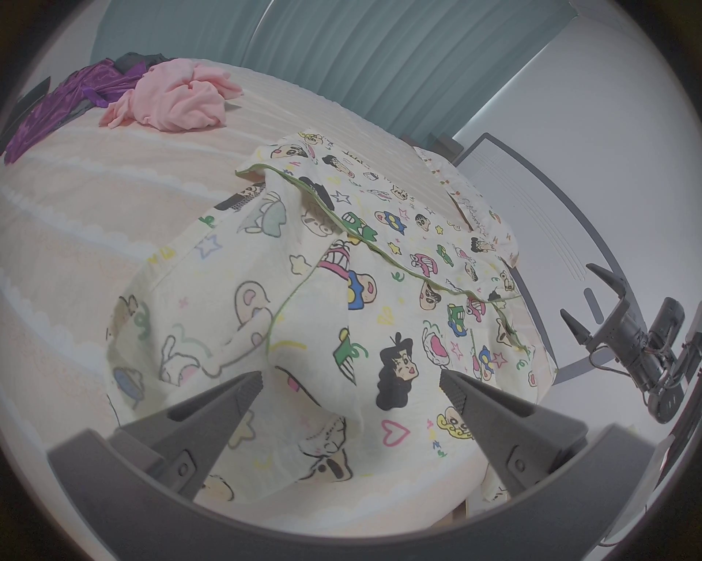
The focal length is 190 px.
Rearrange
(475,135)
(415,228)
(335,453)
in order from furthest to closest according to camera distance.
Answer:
(475,135), (415,228), (335,453)

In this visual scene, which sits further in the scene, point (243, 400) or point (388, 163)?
point (388, 163)

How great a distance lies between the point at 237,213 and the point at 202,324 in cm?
9.5

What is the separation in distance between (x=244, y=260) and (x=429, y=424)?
0.636 ft

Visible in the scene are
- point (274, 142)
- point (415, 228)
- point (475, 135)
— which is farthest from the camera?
point (475, 135)

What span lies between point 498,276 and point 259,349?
401 mm

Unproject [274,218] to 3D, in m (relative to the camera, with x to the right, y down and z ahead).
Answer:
(-0.057, -0.046, 0.133)

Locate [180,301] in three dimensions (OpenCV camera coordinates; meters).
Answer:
(-0.098, 0.012, 0.087)

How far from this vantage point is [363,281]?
6.81 inches

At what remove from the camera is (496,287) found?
0.943 ft

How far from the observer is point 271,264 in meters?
0.13

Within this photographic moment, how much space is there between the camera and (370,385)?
12.3 cm

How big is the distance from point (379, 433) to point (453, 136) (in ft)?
6.28

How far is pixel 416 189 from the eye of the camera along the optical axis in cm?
47.5

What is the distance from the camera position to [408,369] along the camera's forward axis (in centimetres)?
15.0

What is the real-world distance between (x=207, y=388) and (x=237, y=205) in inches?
5.54

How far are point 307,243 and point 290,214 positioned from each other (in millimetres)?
29

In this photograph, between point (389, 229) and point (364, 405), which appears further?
point (389, 229)

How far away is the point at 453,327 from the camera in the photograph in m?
0.22

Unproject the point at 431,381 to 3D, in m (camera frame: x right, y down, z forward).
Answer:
(0.077, 0.094, 0.155)

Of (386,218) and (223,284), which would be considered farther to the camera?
(386,218)

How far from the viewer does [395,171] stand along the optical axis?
0.47 m

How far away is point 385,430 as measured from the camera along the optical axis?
10.8 cm
